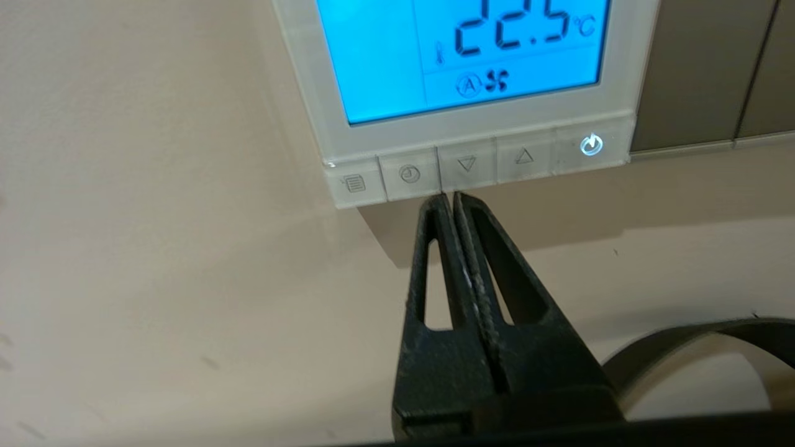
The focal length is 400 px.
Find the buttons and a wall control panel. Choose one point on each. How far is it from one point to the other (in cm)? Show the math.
Buttons: pixel (466, 164), depth ≈ 11.0 cm
Wall control panel: pixel (322, 81), depth ≈ 9.5 cm
Offset across the image ≈ 4.1 cm
Depth offset = 11.0 − 9.5 = 1.5 cm
Total distance = √(offset across the image² + depth offset²) = √(4.1² + 1.5²) = 4.4 cm
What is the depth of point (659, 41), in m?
0.094
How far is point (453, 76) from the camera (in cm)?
9.6
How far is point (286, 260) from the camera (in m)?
0.151
